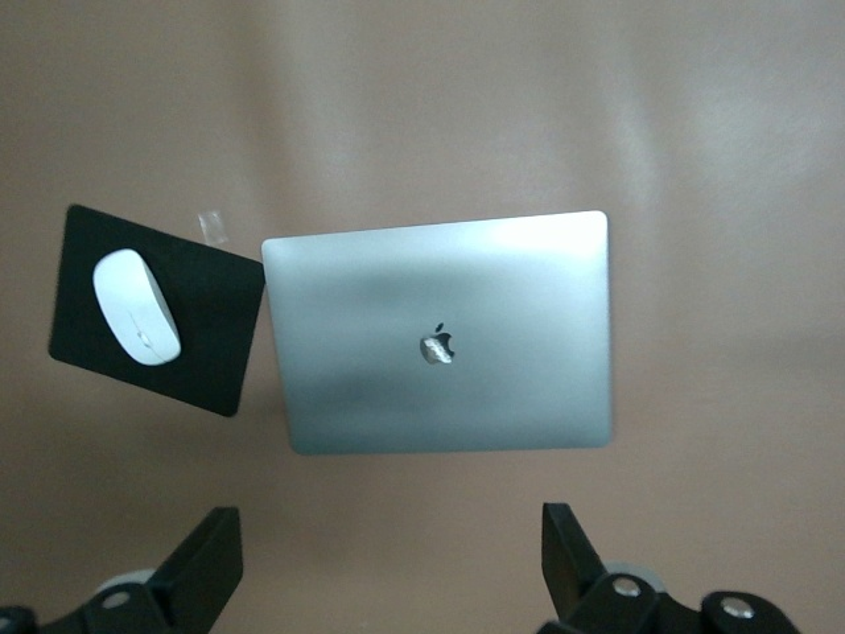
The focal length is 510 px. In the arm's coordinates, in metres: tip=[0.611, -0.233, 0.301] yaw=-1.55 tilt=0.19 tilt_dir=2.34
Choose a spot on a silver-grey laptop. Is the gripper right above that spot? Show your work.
Silver-grey laptop: at (456, 336)
Where the gripper would land: (462, 318)
Error right in the picture: about -0.005 m
Error up in the picture: about -0.016 m
Picture right, in the arm's axes = (cos(yaw), sin(yaw)) = (cos(-1.55), sin(-1.55)) = (0.021, -1.000)
Picture up, in the arm's axes = (-sin(yaw), cos(yaw)) = (1.000, 0.021)
Move = error right * picture right + error up * picture up = -0.005 * (0.021, -1.000) + (-0.016) * (1.000, 0.021) = (-0.016, 0.005) m
Goal = tip + move = (0.611, -0.233) + (-0.016, 0.005) = (0.595, -0.228) m
Length of the move = sqrt((-0.016)^2 + 0.005^2) = 0.017 m
Lined up (within 0.02 m)? 0.017 < 0.02, so yes
